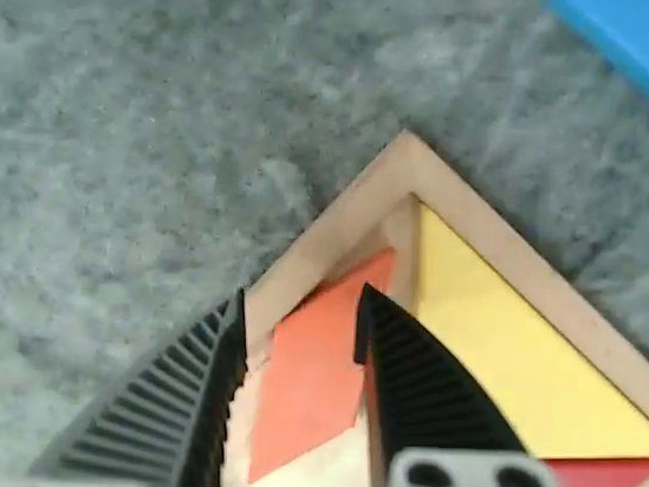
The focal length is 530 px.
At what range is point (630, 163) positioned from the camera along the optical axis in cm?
13.2

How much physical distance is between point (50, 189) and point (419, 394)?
10.4cm

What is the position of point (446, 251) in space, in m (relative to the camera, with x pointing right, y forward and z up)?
(0.029, 0.130, -0.002)

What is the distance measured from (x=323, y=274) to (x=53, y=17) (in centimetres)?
8.8

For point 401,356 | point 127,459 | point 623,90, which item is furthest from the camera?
point 623,90

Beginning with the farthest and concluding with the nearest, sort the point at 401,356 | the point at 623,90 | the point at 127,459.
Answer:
the point at 623,90, the point at 401,356, the point at 127,459

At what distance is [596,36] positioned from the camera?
0.385 ft

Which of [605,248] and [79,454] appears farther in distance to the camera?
[605,248]

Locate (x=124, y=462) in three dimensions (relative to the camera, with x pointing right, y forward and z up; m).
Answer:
(-0.029, 0.078, -0.032)

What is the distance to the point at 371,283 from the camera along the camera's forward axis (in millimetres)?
132

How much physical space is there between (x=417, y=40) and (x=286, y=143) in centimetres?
3.8

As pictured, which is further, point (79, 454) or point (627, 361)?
point (627, 361)

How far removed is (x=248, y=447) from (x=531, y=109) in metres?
0.12

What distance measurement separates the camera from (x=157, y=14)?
0.12 metres

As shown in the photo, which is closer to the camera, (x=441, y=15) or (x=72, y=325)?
(x=441, y=15)

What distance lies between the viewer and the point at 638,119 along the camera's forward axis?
12.9 cm

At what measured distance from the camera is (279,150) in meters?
0.13

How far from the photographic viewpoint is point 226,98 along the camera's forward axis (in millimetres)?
128

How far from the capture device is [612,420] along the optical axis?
0.14 metres

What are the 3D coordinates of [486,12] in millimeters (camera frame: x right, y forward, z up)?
(36, 122, 52)

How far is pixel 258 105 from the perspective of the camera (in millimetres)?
128

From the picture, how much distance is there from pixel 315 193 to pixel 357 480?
0.279 ft

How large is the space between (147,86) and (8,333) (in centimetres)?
7.9
